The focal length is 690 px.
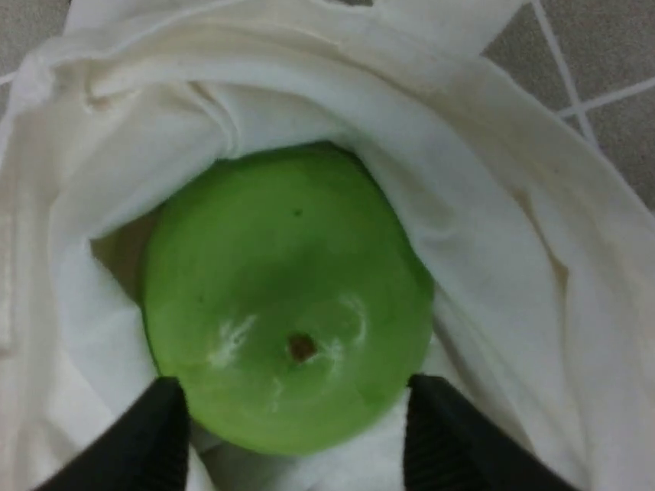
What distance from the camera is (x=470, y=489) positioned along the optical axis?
0.086 metres

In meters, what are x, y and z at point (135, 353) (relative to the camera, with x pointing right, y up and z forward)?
(-0.047, -0.027, 0.167)

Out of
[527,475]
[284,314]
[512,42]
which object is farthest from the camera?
[512,42]

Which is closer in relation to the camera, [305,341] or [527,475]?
[527,475]

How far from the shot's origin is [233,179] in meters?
0.168

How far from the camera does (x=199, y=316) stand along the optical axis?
0.517 ft

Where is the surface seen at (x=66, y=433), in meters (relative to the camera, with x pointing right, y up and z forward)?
(-0.077, -0.056, 0.200)

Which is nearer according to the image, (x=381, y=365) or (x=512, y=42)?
(x=381, y=365)

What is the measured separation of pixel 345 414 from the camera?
0.532ft

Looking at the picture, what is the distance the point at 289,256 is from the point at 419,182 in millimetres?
39

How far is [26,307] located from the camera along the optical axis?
192mm

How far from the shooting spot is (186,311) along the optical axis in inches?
6.27

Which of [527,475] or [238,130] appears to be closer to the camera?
[527,475]

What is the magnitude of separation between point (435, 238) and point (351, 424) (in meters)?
0.050

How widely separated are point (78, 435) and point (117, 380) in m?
0.045

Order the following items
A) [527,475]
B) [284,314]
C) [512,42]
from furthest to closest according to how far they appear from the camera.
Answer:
[512,42] → [284,314] → [527,475]

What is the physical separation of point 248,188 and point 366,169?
0.033m

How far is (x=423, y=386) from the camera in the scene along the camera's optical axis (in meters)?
0.111

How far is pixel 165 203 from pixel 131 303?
2.7 centimetres

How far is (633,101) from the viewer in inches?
8.97

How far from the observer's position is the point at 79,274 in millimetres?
162

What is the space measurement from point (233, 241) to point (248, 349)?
25mm

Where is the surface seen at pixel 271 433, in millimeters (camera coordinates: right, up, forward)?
(-13, -44, 161)
